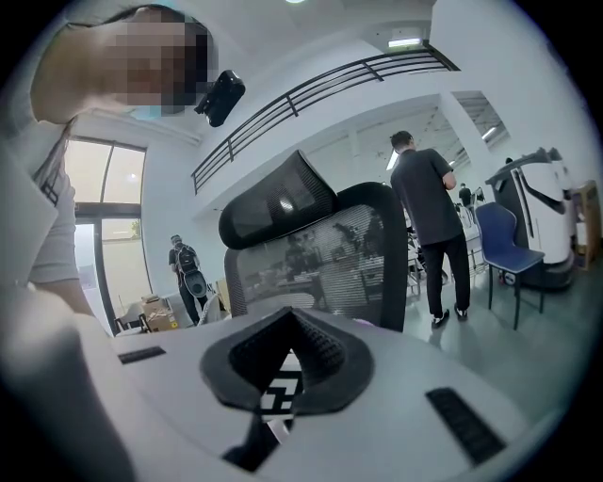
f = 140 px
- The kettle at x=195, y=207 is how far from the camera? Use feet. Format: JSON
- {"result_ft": null}
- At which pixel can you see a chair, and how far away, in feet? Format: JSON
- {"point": [320, 244], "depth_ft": 0.9}
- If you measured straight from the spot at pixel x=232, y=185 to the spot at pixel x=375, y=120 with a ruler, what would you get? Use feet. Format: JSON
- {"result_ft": 7.9}
